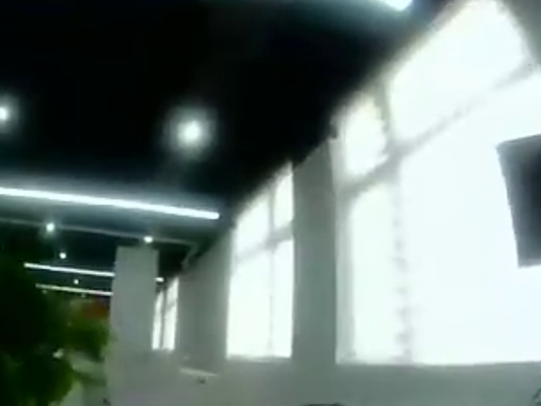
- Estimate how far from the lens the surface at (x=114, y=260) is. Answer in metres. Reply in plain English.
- The surface at (x=114, y=260) appears at a camera distance of 5.153 m.
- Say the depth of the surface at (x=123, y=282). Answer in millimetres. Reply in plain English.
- The distance between the lens and the surface at (x=123, y=282) is 5077 mm.
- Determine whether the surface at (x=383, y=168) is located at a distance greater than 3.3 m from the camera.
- No.
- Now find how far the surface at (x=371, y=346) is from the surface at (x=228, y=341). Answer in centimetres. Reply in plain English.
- The distance separating the surface at (x=228, y=341) and the surface at (x=371, y=346) is roughly 244.8 cm.
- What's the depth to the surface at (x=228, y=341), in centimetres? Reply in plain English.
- The surface at (x=228, y=341) has a depth from the camera of 410.2 cm.
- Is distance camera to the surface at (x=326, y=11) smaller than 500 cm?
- Yes.
